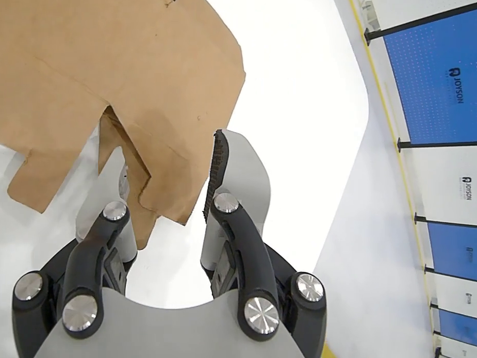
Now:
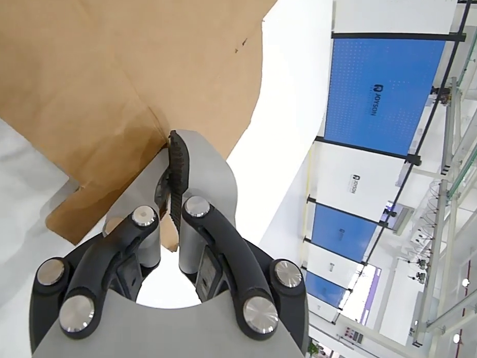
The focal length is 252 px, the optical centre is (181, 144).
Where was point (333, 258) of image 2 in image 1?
[468, 286]
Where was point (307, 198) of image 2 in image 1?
[414, 218]
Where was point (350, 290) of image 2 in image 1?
out of view
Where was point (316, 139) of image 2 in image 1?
[400, 144]
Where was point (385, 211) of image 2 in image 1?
out of view
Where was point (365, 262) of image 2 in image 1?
out of view
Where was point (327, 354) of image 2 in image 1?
out of view
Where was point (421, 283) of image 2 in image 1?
out of view
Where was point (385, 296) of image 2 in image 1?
out of view
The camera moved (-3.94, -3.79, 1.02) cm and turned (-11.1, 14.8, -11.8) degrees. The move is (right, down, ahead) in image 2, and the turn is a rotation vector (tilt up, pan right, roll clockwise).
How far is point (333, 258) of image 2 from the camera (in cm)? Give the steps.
Match in image 1: (468, 286)
Lens distortion: too large to triangulate
Depth ≈ 406.1 cm
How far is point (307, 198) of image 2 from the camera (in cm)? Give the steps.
Match in image 1: (414, 218)
Lens distortion: too large to triangulate
Depth ≈ 364.5 cm
